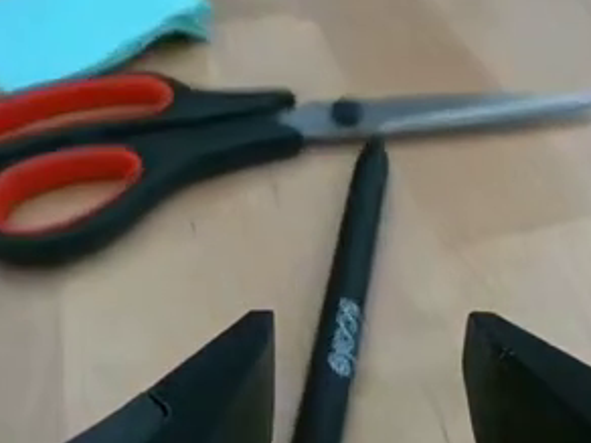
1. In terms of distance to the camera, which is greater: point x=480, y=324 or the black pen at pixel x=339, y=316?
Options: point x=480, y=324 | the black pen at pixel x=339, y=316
the black pen at pixel x=339, y=316
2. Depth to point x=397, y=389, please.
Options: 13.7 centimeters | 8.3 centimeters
13.7 centimeters
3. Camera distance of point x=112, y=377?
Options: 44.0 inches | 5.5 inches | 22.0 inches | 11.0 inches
5.5 inches
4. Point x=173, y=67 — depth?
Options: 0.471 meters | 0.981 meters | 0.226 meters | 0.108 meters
0.226 meters
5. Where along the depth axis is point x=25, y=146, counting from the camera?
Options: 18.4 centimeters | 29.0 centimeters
18.4 centimeters
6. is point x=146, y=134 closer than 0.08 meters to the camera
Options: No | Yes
No
